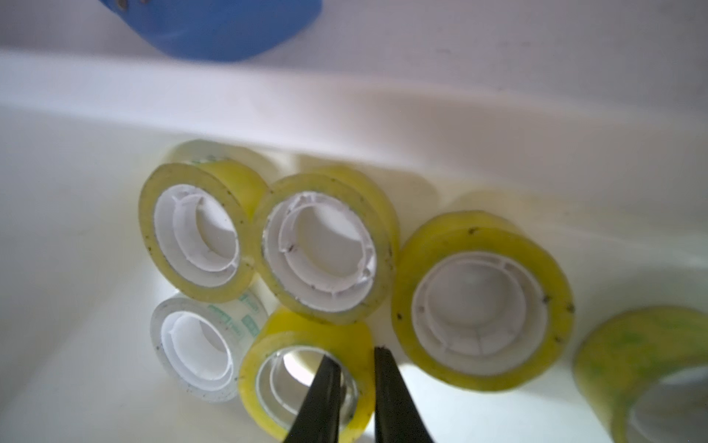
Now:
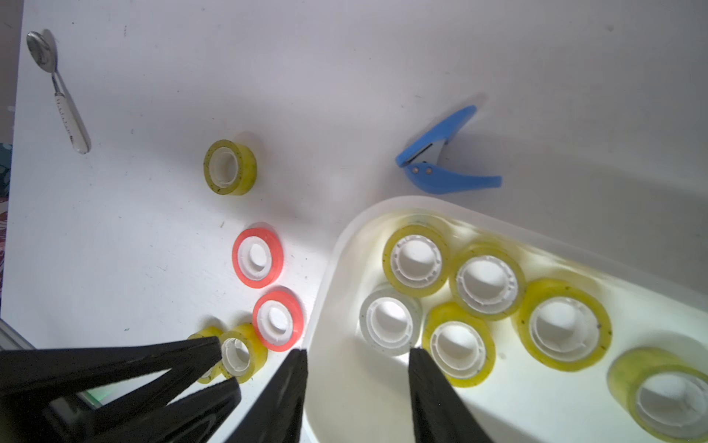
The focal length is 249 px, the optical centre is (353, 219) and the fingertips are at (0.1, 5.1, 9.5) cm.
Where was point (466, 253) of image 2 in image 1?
[264, 198]
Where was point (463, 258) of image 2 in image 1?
[262, 210]
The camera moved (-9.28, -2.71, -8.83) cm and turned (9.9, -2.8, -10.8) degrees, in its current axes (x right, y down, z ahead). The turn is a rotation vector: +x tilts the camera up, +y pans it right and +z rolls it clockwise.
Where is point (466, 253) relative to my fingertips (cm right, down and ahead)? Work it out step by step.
In image 1: (264, 198)
Lens distortion: small
Without the rotation = (264, 198) rotated by (-9.9, 2.8, 10.8) degrees = (279, 226)
Parallax in x = 279 - 466 = -187 px
Pixels from centre = 279 - 353 = -74 px
Depth = (focal length * move right - pixels from centre * move ahead) / parallax = (249 * (-9.28) - (-74) * (-8.83)) / (-187) = (-2310.72 - 653.42) / (-187) = -2964.14 / (-187) = 15.9 cm
Right of the camera ≈ 7.2 cm
Down from the camera ≈ 2.0 cm
Offset = (right, down, depth) - fingertips = (7.2, 2.0, 15.9) - (0.1, 5.1, 9.5) = (7.1, -3.1, 6.4) cm
If I closed now, would that point be between the fingertips? no
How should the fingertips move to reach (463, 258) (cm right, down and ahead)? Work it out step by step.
In image 1: (262, 210)
Lens distortion: small
Without the rotation = (262, 210) rotated by (-9.9, 2.8, 10.8) degrees = (274, 237)
Parallax in x = 274 - 463 = -189 px
Pixels from centre = 274 - 353 = -79 px
Depth = (focal length * move right - pixels from centre * move ahead) / parallax = (249 * (-9.28) - (-79) * (-8.83)) / (-189) = (-2310.72 - 697.57) / (-189) = -3008.29 / (-189) = 15.9 cm
Right of the camera ≈ 7.0 cm
Down from the camera ≈ 2.3 cm
Offset = (right, down, depth) - fingertips = (7.0, 2.3, 15.9) - (0.1, 5.1, 9.5) = (6.9, -2.8, 6.4) cm
If I closed now, would that point be between the fingertips? no
